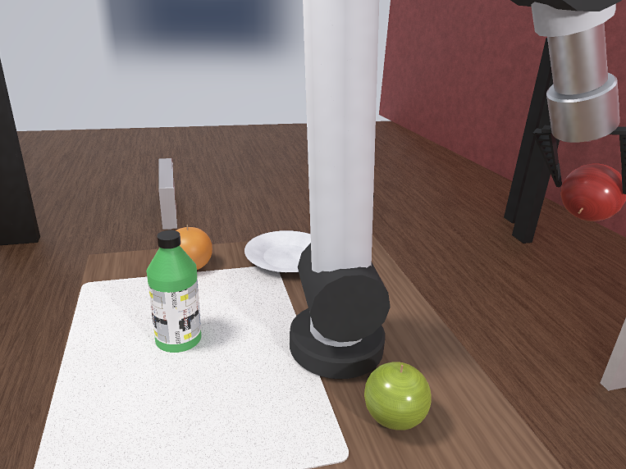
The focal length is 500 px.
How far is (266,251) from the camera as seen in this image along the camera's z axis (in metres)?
0.984

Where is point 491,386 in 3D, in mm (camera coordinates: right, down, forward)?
(242, 207, 686)

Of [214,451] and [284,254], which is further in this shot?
[284,254]

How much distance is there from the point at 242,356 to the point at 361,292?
20.8cm

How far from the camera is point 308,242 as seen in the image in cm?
101.1

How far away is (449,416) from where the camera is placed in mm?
635

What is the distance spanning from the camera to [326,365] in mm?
670

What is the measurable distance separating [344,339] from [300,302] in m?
0.193

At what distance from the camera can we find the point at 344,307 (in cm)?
63.8

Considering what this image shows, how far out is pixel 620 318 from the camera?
237.6 centimetres

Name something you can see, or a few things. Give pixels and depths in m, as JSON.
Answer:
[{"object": "bottle", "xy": [174, 295], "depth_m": 0.672}, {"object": "plate", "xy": [277, 250], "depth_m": 0.989}]

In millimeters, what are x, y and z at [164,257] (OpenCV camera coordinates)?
(-197, 30, 663)

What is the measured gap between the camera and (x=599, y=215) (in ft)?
2.212

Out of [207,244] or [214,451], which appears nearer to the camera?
[214,451]

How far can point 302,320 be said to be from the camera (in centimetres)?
73.9

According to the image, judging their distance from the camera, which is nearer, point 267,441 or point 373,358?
point 267,441

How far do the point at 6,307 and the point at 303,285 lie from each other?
2089 mm

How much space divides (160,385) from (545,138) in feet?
2.001
